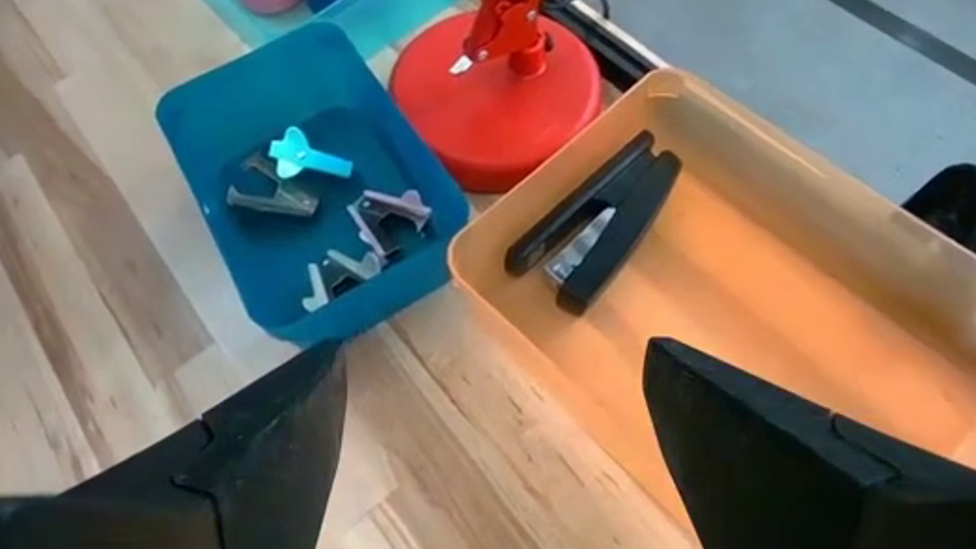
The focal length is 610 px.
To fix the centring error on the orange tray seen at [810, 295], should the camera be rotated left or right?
Right.
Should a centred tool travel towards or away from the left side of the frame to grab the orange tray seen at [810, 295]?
Away from.
